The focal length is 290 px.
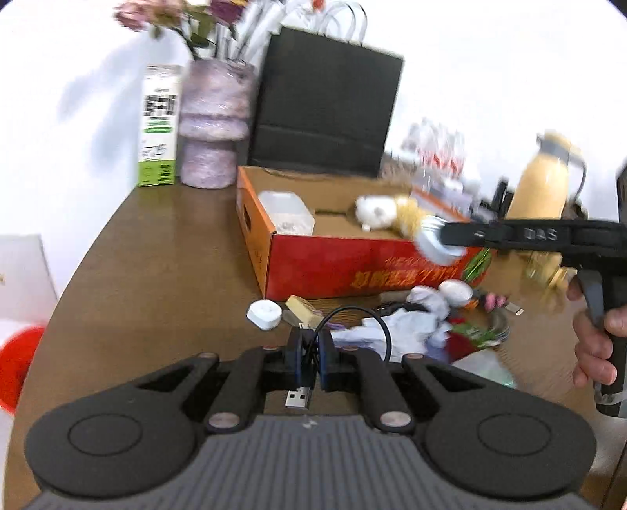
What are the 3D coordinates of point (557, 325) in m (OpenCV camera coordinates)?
(0.385, 0.098, 0.327)

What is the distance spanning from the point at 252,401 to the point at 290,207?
1.108 feet

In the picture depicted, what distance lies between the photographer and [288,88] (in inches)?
17.68

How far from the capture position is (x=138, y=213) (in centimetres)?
37.8

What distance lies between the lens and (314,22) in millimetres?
461

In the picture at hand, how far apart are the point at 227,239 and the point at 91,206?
0.467 m

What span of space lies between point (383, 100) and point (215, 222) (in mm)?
386

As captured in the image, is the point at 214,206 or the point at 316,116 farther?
the point at 316,116

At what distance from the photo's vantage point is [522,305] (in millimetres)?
357

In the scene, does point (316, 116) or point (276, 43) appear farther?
point (316, 116)

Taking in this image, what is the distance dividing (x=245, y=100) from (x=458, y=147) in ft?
1.863

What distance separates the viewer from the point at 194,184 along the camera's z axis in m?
0.499

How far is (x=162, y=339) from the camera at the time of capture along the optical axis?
0.205m

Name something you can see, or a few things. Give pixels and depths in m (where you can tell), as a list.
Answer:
- silver round lid [437,241]: 0.209 m
- black bag [325,102]: 0.477 m
- tan block [301,308]: 0.247 m
- clear bag [482,366]
- yellow jug [543,188]: 0.499 m
- white cap [454,290]: 0.306 m

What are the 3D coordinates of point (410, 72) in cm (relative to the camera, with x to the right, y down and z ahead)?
(23.8, -45.6, 56.6)

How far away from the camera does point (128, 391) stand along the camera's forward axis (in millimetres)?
60

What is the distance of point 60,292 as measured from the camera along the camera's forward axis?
616 millimetres

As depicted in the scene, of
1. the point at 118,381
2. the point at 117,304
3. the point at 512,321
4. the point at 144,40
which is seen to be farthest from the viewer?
the point at 144,40
